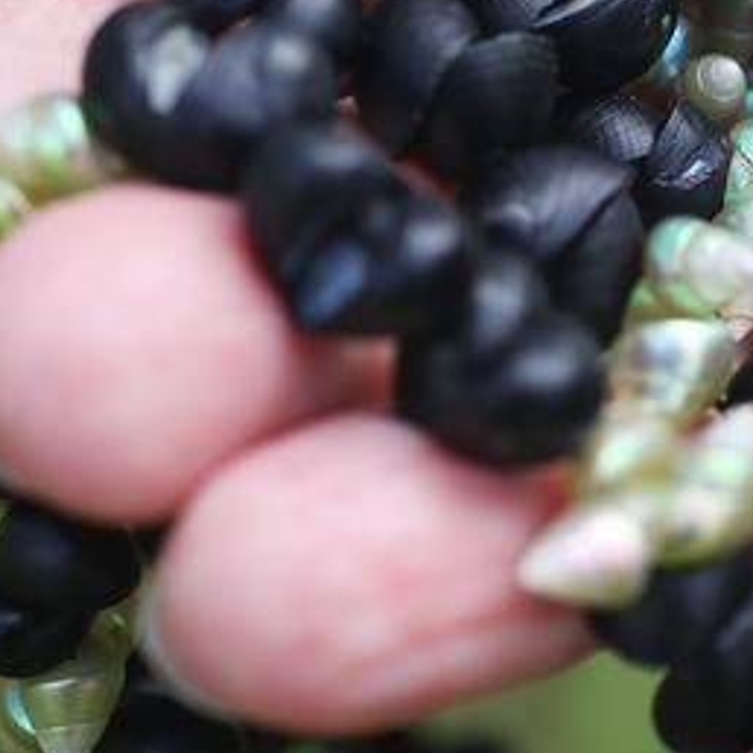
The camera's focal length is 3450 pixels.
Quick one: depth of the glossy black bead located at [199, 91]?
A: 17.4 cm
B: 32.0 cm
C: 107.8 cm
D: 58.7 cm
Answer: A: 17.4 cm
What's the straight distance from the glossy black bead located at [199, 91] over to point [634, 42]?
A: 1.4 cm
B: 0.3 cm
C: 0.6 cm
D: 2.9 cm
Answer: D: 2.9 cm
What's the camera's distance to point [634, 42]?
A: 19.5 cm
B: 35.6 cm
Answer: A: 19.5 cm
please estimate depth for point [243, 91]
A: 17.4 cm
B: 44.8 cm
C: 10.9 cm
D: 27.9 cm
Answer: A: 17.4 cm
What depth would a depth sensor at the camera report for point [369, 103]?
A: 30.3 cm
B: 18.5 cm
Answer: B: 18.5 cm
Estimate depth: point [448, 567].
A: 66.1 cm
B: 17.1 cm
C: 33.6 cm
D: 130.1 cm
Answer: B: 17.1 cm
